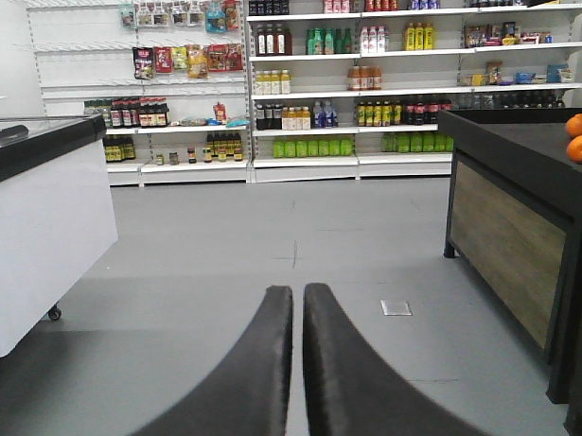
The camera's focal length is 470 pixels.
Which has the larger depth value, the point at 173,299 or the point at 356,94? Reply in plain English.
The point at 356,94 sits farther back.
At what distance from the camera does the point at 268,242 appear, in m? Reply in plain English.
It's roughly 2.70 meters from the lens.
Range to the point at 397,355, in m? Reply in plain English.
Approximately 1.69 meters.
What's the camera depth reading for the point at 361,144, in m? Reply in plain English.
About 4.13 meters from the camera.
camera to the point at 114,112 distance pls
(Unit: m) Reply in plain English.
Maybe 3.91 meters.
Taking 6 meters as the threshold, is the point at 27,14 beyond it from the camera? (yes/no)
no
